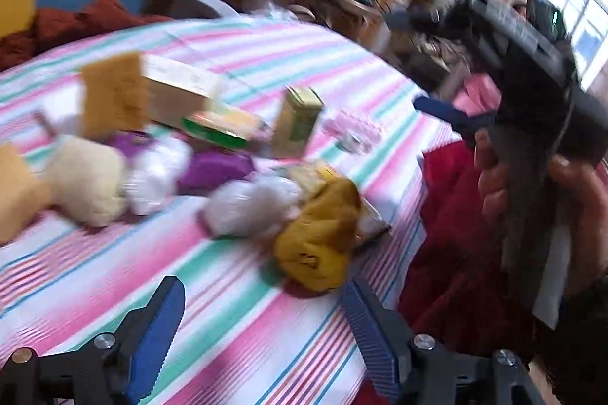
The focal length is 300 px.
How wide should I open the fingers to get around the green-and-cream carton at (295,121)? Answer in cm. around 3.8 centimeters
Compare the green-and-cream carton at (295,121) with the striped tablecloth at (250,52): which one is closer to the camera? the green-and-cream carton
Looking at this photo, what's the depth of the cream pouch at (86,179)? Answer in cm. around 18.6 centimeters
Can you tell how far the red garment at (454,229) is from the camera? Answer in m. around 0.203 meters
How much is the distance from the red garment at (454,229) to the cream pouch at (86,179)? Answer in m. around 0.275 meters
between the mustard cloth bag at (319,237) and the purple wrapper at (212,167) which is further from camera the purple wrapper
